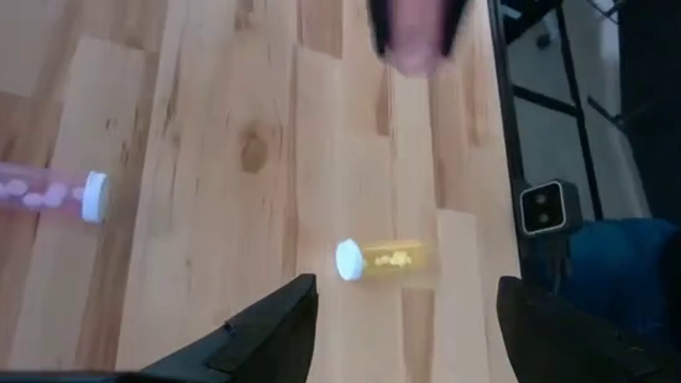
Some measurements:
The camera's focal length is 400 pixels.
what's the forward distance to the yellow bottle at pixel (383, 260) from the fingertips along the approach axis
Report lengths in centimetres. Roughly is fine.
Approx. 18 cm.
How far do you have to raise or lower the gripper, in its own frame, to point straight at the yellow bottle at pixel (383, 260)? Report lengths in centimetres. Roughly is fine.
7 cm down.
